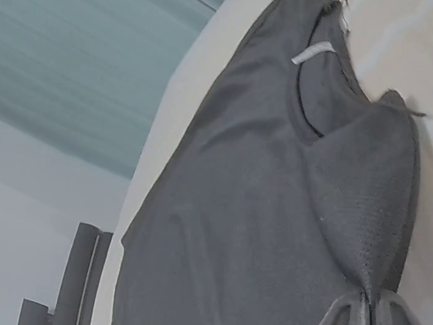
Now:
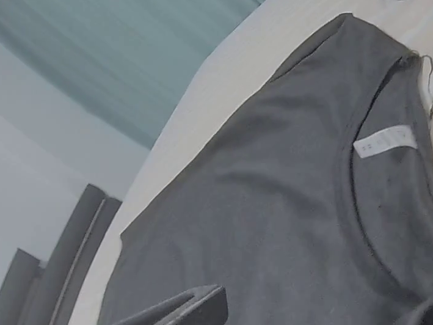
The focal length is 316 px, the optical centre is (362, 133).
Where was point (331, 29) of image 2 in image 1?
[275, 4]
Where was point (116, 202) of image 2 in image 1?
[109, 234]
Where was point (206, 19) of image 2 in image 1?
[166, 37]
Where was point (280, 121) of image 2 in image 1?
[244, 85]
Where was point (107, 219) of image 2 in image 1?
[104, 249]
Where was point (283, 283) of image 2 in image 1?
[258, 184]
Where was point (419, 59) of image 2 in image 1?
[338, 3]
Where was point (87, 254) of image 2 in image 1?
[93, 291]
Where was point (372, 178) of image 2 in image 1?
[312, 88]
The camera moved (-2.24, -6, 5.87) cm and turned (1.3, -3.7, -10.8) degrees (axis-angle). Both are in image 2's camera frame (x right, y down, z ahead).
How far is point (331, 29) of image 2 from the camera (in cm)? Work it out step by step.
Same point in image 1: (275, 4)
Lens distortion: too large to triangulate
Depth ≈ 32.9 cm
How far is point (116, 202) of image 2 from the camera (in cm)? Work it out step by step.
Same point in image 1: (109, 234)
Lens distortion: too large to triangulate
Depth ≈ 186.8 cm
